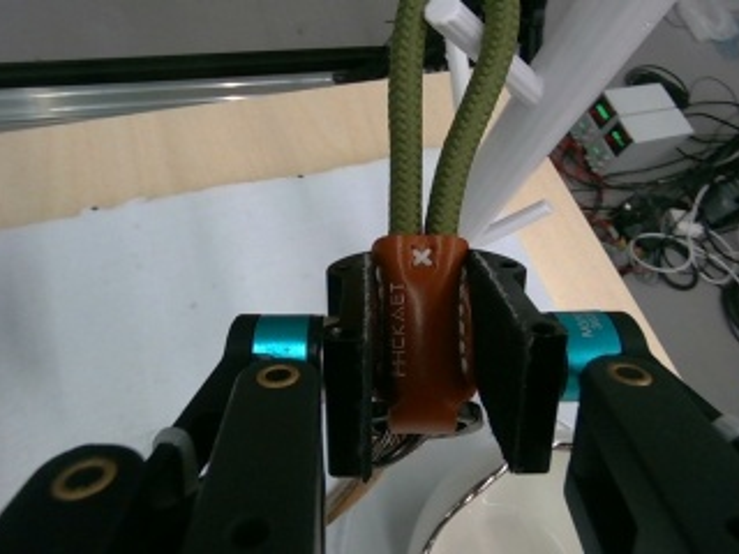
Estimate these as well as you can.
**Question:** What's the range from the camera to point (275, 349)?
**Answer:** 82 millimetres

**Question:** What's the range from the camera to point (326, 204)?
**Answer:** 335 millimetres

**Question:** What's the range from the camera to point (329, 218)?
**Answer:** 331 millimetres

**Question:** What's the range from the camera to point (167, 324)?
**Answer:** 279 millimetres

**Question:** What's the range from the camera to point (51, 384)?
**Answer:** 254 millimetres

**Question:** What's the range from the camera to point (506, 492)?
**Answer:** 239 millimetres

